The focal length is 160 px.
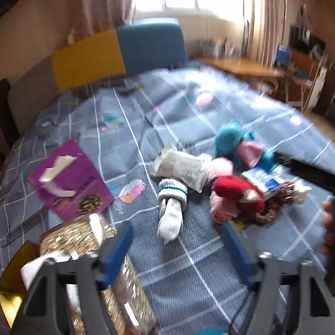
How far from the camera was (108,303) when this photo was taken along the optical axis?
10.7cm

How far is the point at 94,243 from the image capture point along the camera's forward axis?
156 mm

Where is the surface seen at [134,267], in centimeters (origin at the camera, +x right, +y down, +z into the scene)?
(-5.7, 16.3, 21.9)

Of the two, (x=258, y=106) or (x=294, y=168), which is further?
(x=258, y=106)

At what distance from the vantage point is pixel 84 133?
1.488 feet

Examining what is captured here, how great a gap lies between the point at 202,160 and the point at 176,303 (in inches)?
10.48

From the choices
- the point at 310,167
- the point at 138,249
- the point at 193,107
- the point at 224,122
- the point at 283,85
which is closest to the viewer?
the point at 310,167

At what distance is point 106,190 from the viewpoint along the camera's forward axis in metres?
0.277

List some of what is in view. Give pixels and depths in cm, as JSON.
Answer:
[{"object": "white teal-striped sock", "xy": [170, 209], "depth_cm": 23.7}]

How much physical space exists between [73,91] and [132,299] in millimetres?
900

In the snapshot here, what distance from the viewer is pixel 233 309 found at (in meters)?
0.153

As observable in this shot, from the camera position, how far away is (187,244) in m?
0.240

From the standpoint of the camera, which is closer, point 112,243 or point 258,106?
point 112,243

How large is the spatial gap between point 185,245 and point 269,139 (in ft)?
1.210

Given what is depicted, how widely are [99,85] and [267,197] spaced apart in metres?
0.840

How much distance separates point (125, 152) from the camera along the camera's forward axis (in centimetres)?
39.2

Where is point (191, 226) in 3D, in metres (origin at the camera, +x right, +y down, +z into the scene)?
(0.040, 0.104, 0.260)

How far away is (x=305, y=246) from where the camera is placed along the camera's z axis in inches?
7.44
